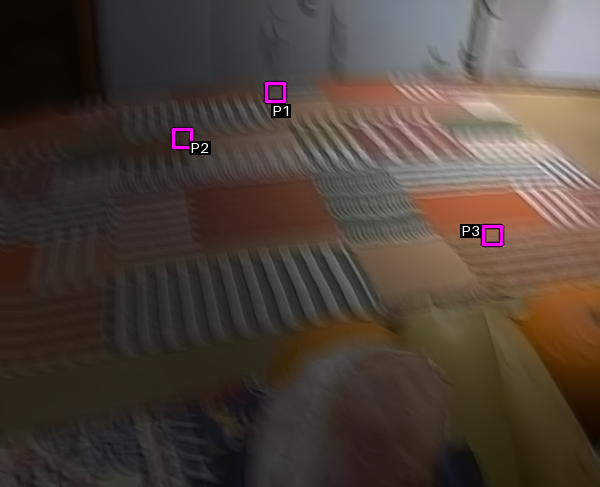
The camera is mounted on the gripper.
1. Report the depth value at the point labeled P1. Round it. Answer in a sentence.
The point labeled P1 appears at a camera distance of 120 cm.
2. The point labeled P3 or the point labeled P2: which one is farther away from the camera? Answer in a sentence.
When the point labeled P3 and the point labeled P2 are compared by camera distance, the farther is the point labeled P2.
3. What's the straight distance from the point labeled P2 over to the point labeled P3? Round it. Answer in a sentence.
The estimated distance from the point labeled P3 to the point labeled P2 is 55 cm.
